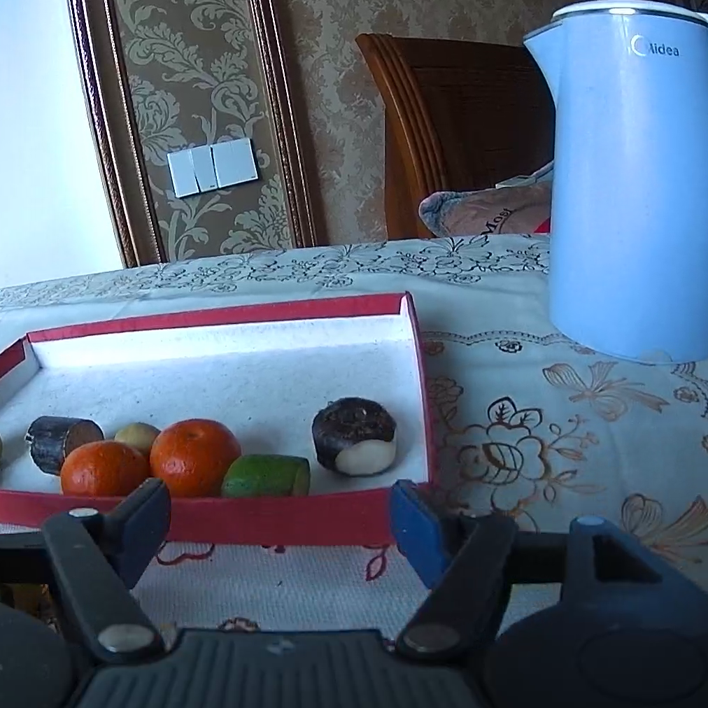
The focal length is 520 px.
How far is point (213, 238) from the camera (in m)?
1.008
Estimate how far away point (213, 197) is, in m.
0.982
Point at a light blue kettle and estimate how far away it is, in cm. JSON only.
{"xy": [650, 241], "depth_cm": 25.1}
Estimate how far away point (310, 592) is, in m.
0.183
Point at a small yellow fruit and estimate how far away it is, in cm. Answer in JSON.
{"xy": [137, 434], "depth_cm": 25.2}
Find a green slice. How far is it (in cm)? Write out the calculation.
Position in the image: (253, 475)
Endpoints: (224, 476), (309, 476)
Size in pixels = 309 - 224 = 85 px
Real size ≈ 3.4 cm
Distance from the camera = focal length * real size / size in pixels = 520 * 3.4 / 85 = 20.8 cm
